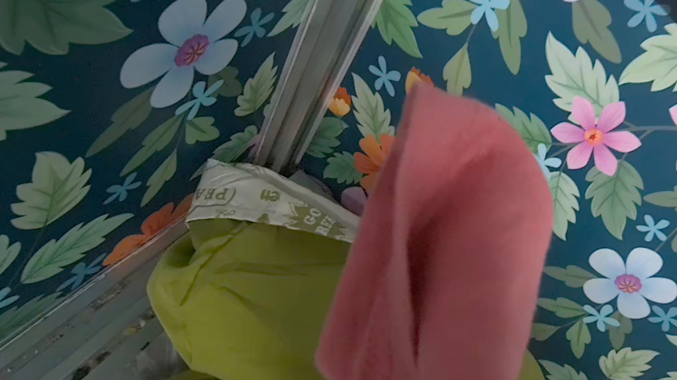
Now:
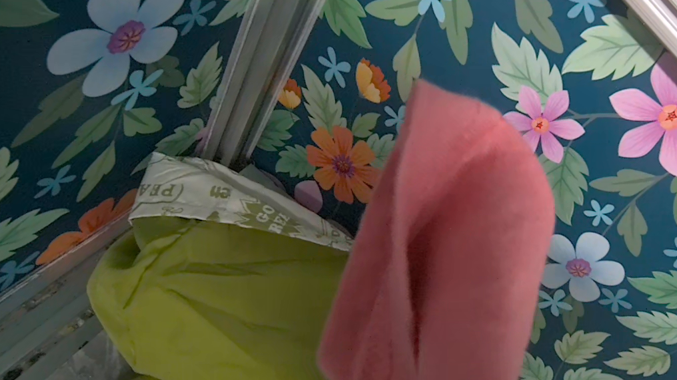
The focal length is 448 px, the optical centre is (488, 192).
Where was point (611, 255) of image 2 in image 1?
[664, 271]
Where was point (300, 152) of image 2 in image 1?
[348, 159]
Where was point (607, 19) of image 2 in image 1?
[670, 28]
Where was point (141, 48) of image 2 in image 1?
[204, 60]
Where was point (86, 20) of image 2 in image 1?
[157, 36]
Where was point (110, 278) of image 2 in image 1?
[168, 276]
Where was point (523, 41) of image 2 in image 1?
[579, 51]
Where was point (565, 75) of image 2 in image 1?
[622, 86]
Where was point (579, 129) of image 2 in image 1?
[635, 141]
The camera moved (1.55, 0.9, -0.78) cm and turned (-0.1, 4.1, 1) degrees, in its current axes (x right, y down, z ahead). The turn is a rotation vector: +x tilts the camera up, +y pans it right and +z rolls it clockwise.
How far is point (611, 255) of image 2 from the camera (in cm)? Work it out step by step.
Same point in image 1: (664, 271)
Lens distortion: small
Corrected for the turn = (664, 271) rotated by (0.1, -4.1, -1) degrees = (629, 265)
Shift in x = 629 - 611 = 18 px
Pixels from centre = 629 - 488 = 141 px
Depth = (focal length · move right - pixels from centre · move ahead) / shift = (448 · 1.55 - 141 · (-0.78)) / 18 = (694.4 - (-109.98)) / 18 = 804.38 / 18 = 44.7 cm
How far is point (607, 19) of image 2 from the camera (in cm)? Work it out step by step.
Same point in image 1: (670, 28)
Lens distortion: small, but non-square pixels can throw off triangulation
Estimated depth ≈ 32.6 cm
